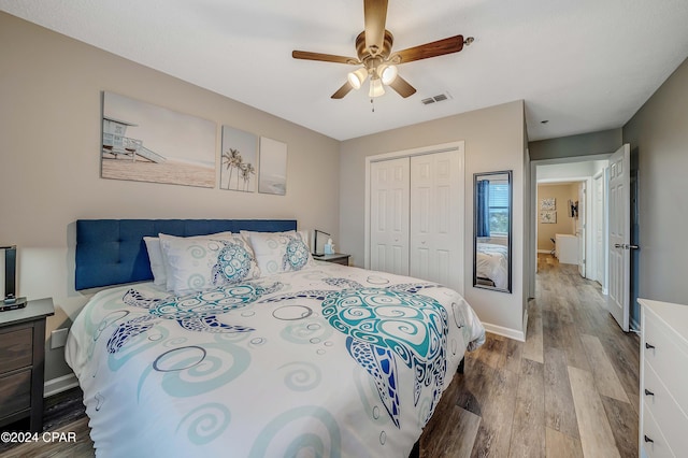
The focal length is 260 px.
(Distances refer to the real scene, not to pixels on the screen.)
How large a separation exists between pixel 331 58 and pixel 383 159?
2.23 meters

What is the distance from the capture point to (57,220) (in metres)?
1.86

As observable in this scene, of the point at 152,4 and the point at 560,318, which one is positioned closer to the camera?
the point at 152,4

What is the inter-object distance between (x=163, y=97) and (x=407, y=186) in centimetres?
288

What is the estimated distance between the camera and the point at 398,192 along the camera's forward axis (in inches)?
146

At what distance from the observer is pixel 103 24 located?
1771mm

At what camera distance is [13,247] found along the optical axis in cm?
162

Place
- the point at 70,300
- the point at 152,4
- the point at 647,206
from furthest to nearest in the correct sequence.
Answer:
the point at 647,206
the point at 70,300
the point at 152,4

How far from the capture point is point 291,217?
3549 mm

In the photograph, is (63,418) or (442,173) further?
(442,173)

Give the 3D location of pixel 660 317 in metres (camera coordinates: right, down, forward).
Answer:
(1.42, 0.40, 1.17)

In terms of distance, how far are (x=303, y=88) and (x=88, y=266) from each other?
233 cm

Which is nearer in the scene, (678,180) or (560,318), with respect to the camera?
(678,180)

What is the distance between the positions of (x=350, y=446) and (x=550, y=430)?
1.59 m

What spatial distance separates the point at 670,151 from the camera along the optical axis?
232 cm

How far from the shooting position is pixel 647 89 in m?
2.50

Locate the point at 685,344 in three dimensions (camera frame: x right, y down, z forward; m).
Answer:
(1.30, 0.44, 0.99)

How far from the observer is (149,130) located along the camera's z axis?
226 cm

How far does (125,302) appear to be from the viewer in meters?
1.65

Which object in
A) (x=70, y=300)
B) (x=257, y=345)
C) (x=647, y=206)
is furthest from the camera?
(x=647, y=206)

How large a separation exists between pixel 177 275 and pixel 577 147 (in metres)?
5.22

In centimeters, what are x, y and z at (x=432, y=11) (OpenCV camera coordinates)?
(55, -135, 161)

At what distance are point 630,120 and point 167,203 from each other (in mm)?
5327
